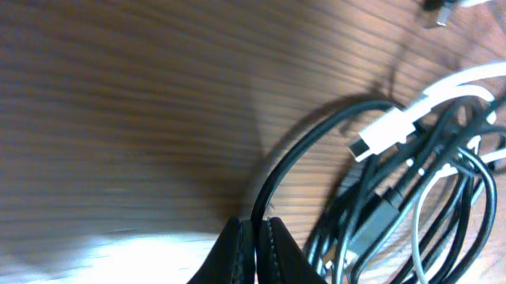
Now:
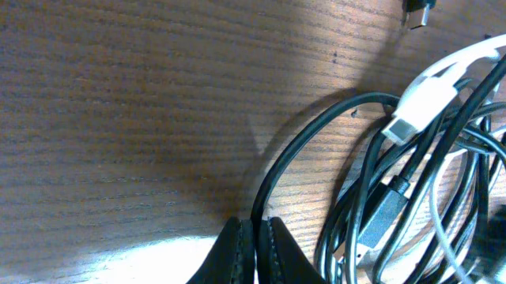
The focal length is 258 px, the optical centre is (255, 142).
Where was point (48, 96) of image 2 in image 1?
[176, 107]
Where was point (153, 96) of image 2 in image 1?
[253, 113]
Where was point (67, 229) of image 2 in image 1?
[163, 220]
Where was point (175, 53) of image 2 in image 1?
[276, 78]
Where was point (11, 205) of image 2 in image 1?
[128, 196]
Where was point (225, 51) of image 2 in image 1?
[312, 80]
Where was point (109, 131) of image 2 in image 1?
[214, 140]
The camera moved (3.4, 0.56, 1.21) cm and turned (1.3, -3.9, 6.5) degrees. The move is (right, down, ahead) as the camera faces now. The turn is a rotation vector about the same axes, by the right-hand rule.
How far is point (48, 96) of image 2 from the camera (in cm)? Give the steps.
Match in image 1: (176, 107)
Lens distortion: small
Corrected for the turn = (176, 107) rotated by (-1.3, 3.9, -6.5) degrees = (192, 122)
Shift in x = 192 - 48 = 144 px
Pixels from centre = 192 - 255 = -63 px
Depth = (focal length · move right - pixels from centre · move ahead) / shift = (258 · 3.4 - (-63) · 1.21) / 144 = (877.2 - (-76.23)) / 144 = 953.43 / 144 = 6.6 cm
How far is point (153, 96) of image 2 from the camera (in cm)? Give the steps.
Match in image 1: (253, 113)
Lens distortion: small
Corrected for the turn = (253, 113) rotated by (-1.3, 3.9, -6.5) degrees = (268, 118)
Shift in x = 268 - 153 = 115 px
Pixels from centre = 268 - 255 = 13 px
Depth = (focal length · move right - pixels from centre · move ahead) / shift = (258 · 3.4 - 13 · 1.21) / 115 = (877.2 - 15.73) / 115 = 861.47 / 115 = 7.5 cm
